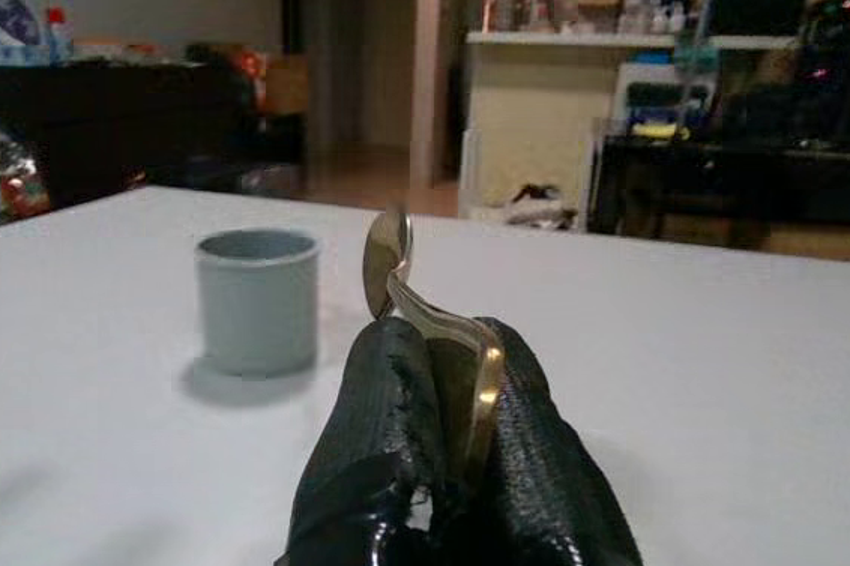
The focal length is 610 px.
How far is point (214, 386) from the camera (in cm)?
37.3
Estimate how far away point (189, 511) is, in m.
0.272
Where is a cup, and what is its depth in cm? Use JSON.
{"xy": [257, 272], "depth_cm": 35.1}
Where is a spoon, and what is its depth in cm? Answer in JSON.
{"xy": [464, 346], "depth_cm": 7.6}
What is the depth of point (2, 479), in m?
0.289
